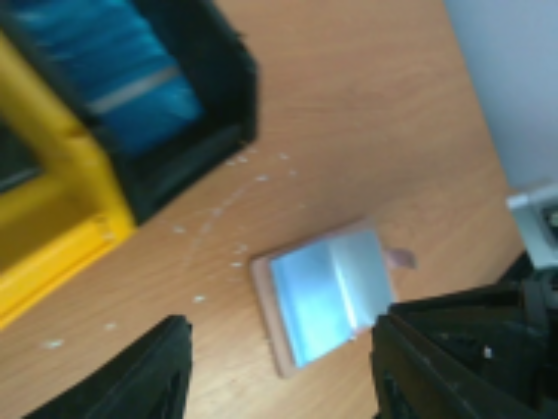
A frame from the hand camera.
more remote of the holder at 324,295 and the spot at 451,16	the spot at 451,16
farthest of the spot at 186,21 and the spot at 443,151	the spot at 443,151
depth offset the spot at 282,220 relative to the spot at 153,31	0.055 m
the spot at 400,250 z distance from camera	0.390 m
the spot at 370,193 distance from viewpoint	0.383 m
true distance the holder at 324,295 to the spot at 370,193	0.135 m
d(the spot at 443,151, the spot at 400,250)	0.181 m
